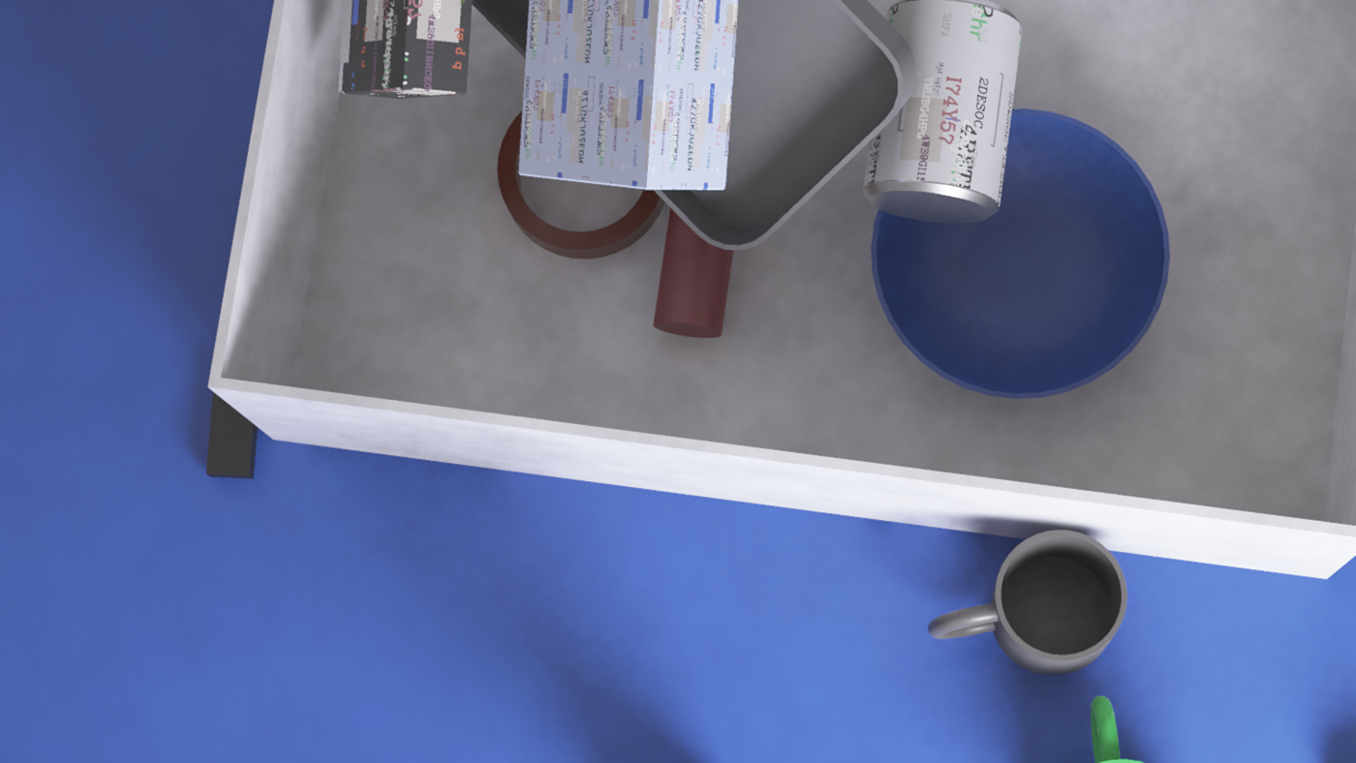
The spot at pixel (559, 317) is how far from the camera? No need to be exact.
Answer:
~1.7 meters
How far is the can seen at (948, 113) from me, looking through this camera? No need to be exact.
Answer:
~1.6 meters
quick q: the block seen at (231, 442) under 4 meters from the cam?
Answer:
Yes
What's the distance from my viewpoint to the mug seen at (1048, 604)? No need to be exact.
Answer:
~1.7 meters
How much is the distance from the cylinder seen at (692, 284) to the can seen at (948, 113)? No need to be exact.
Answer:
~0.2 meters
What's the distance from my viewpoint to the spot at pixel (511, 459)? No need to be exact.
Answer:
~1.7 meters
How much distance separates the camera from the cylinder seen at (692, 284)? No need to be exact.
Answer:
~1.7 meters
